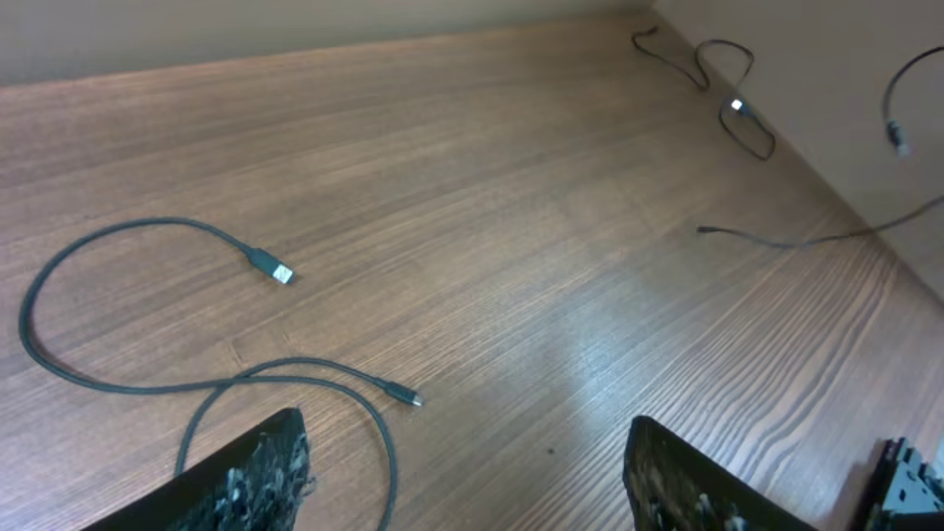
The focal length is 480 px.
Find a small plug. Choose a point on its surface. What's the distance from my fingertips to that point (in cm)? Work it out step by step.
Where the fingertips would meet: at (467, 436), depth ≈ 9.5 cm
Small plug: at (263, 260), depth ≈ 38.4 cm
Ahead = object depth − fingertip depth = 38.4 − 9.5 = 28.9 cm
Right of the fingertips ≈ -16.8 cm
Down from the fingertips ≈ -3.9 cm
Distance = √(ahead² + right² + down²) = √(28.9² + (-16.8)² + (-3.9)²) = 33.7 cm
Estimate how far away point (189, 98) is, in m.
0.45
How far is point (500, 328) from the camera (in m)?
0.45
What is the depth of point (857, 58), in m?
0.77
